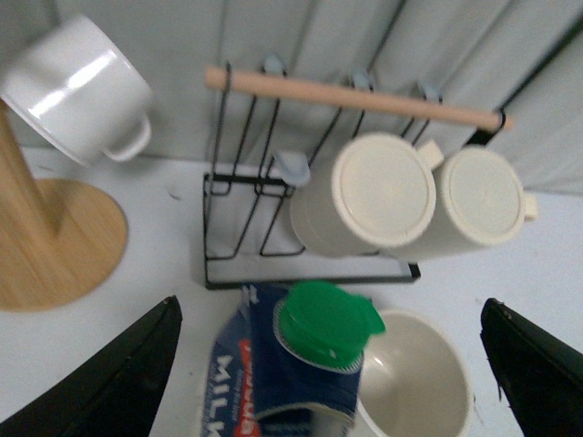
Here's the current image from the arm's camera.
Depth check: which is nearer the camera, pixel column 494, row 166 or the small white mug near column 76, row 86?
the small white mug near column 76, row 86
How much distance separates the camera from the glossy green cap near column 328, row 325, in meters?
0.115 meters
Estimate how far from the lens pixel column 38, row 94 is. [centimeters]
20.1 centimeters
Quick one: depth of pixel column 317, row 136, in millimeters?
359 millimeters
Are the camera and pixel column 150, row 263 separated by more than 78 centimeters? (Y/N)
N
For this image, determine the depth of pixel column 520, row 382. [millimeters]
84 millimeters
